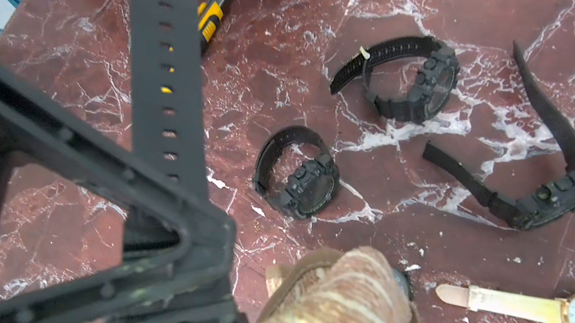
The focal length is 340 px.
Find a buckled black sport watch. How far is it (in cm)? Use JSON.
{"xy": [437, 74], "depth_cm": 26.5}
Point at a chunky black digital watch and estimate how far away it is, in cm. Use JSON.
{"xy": [564, 194], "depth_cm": 22.2}
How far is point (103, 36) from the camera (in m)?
0.43
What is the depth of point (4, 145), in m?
0.08
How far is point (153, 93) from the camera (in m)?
0.10
